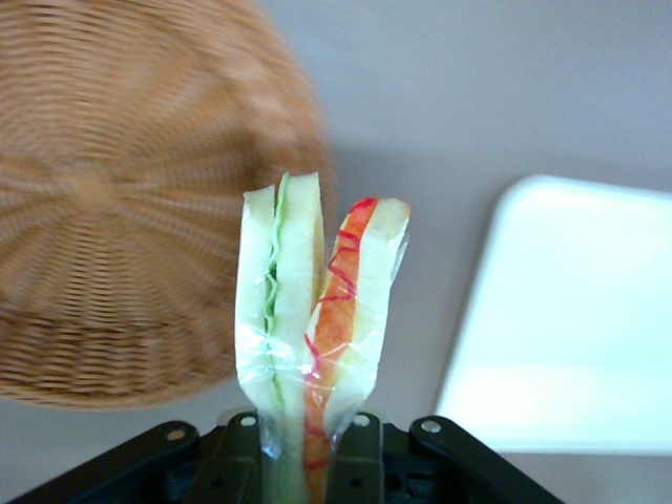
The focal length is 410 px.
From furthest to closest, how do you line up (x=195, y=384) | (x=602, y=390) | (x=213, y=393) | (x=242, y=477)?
1. (x=602, y=390)
2. (x=213, y=393)
3. (x=195, y=384)
4. (x=242, y=477)

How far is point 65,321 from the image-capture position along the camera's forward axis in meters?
0.290

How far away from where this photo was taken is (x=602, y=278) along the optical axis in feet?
1.149

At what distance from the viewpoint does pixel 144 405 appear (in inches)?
11.08

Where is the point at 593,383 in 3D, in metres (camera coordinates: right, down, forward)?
(0.249, 0.123, 0.395)

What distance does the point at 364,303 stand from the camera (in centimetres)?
11.5

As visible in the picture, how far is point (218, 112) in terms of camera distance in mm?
255

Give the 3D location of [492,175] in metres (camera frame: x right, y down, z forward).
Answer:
(0.115, -0.061, 0.303)

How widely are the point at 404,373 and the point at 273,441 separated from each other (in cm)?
26.1

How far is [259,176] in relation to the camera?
0.889 feet

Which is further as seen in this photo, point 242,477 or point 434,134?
point 434,134

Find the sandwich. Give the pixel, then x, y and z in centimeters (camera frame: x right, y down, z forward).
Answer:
[315, 316], at (-0.7, 1.7, 11.7)

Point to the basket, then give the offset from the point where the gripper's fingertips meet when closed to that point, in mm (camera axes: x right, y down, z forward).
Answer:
[116, 209], offset (-136, -84, 105)

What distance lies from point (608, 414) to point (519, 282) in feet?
0.655

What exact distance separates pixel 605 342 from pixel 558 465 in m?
0.155

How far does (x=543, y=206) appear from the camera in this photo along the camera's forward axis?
0.317 metres

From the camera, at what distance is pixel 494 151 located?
11.65 inches

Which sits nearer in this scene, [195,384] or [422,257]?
[195,384]

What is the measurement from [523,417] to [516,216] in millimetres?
211
